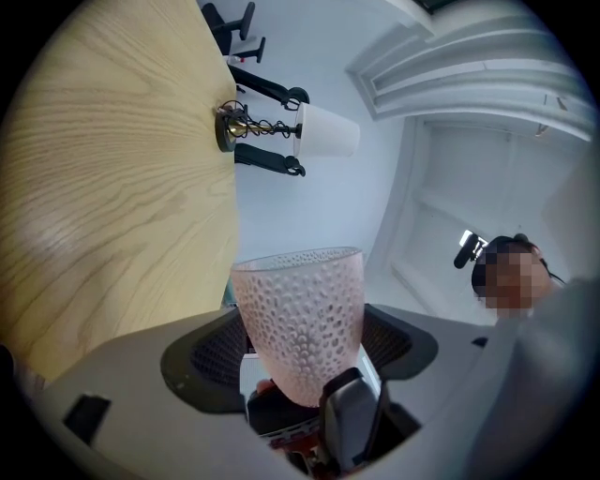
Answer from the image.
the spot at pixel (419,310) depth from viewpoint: 80 inches.
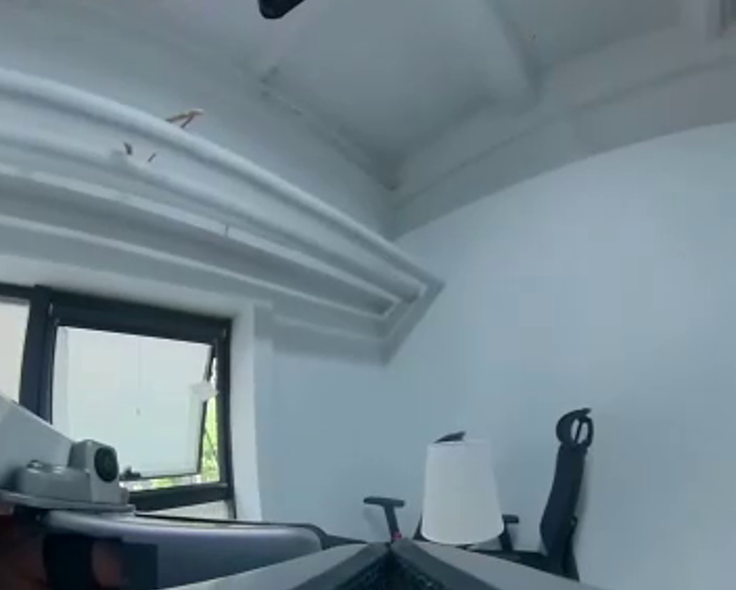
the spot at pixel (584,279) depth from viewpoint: 56 inches.
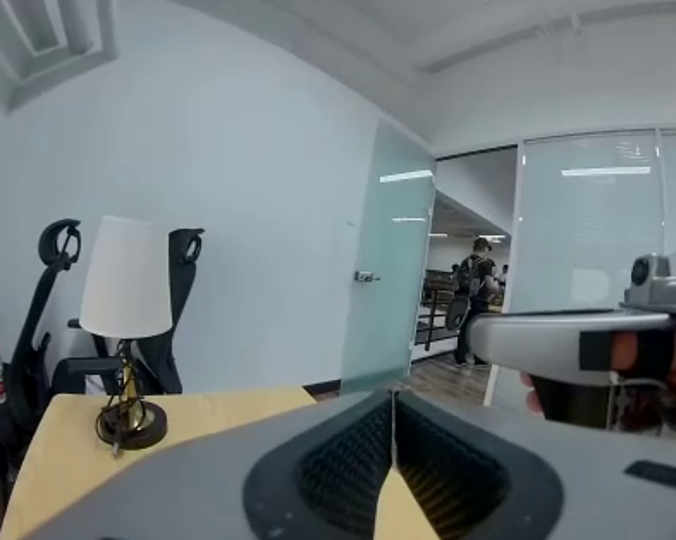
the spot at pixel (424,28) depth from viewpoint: 74 inches.
